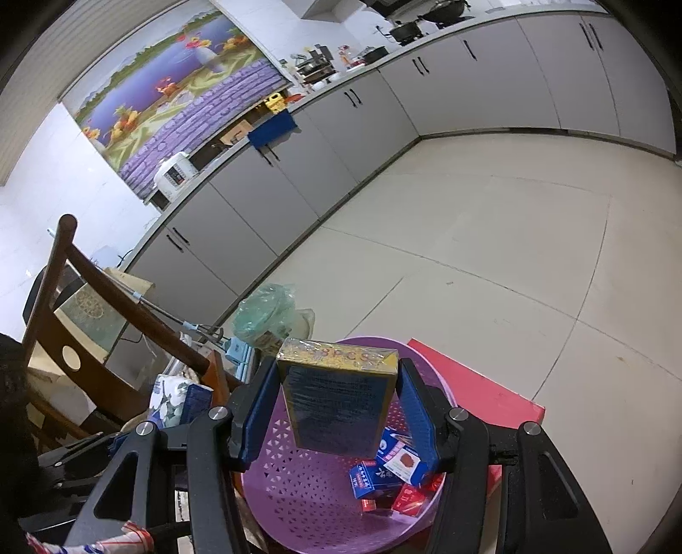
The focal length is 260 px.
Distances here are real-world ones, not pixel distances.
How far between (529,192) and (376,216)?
2.628ft

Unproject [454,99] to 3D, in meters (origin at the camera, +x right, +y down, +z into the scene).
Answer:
(0.799, -1.308, 1.259)

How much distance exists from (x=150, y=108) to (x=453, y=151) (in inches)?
89.50

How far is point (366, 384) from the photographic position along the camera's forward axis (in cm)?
10.9

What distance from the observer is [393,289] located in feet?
3.011

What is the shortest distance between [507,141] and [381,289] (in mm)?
1275

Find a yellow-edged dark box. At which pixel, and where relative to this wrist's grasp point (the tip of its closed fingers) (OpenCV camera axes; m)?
(337, 405), offset (0.000, 0.017, -0.011)

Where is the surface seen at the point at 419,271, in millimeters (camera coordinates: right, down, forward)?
(298, -79, 894)

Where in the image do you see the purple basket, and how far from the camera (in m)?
(299, 490), 0.236 m

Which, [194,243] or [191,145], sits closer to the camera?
[194,243]

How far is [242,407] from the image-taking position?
0.080 metres

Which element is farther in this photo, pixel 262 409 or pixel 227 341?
pixel 227 341

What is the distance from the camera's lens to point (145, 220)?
1.592 meters

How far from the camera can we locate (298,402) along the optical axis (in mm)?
122

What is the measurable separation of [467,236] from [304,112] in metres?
1.277

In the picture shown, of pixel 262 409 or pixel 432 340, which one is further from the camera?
pixel 432 340

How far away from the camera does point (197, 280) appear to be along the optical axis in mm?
1455

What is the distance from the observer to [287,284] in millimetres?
1422

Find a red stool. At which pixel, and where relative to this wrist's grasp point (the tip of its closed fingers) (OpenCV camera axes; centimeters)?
(482, 396), offset (23.5, 12.9, 22.1)

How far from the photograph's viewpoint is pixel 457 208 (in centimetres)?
100.1
